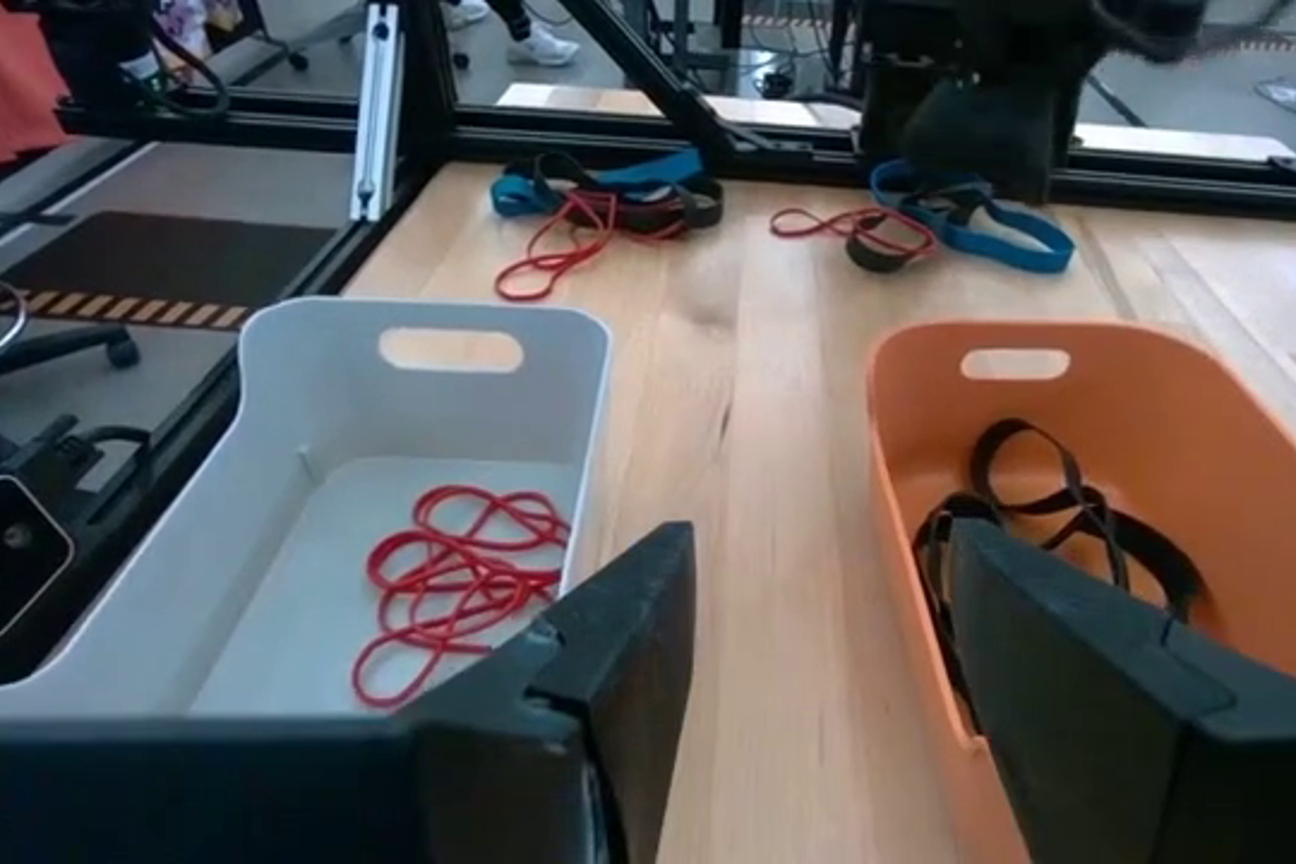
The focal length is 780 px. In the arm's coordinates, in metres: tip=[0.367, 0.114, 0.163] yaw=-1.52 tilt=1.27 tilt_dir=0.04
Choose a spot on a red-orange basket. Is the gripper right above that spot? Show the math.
Red-orange basket: pixel (1273, 553)
Going straight down, the gripper lands: below the image
Error right in the image ~ 0.182 m
Error up in the image ~ 0.117 m
Image right, in the arm's axes = (cos(yaw), sin(yaw)) = (cos(-1.52), sin(-1.52)) = (0.051, -0.999)
Image up, in the arm's axes = (-sin(yaw), cos(yaw)) = (0.999, 0.051)
Move = error right * image right + error up * image up = 0.182 * (0.051, -0.999) + 0.117 * (0.999, 0.051) = (0.126, -0.176) m
New position = tip + move = (0.367, 0.114) + (0.126, -0.176) = (0.493, -0.062) m
Distance to move = sqrt(0.126**2 + (-0.176)**2) = 0.216 m
Lined up (within 0.02 m)? 0.216 >= 0.02, so no
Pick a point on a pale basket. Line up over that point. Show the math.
Pale basket: pixel (310, 481)
Going straight down, the gripper lands: below the image
Error right in the image ~ -0.186 m
Error up in the image ~ 0.168 m
Image right, in the arm's axes = (cos(yaw), sin(yaw)) = (cos(-1.52), sin(-1.52)) = (0.051, -0.999)
Image up, in the arm's axes = (-sin(yaw), cos(yaw)) = (0.999, 0.051)
Move = error right * image right + error up * image up = -0.186 * (0.051, -0.999) + 0.168 * (0.999, 0.051) = (0.158, 0.194) m
New position = tip + move = (0.367, 0.114) + (0.158, 0.194) = (0.525, 0.308) m
Distance to move = sqrt(0.158**2 + 0.194**2) = 0.250 m
Lined up before the move (within 0.02 m)? 0.250 >= 0.02, so no
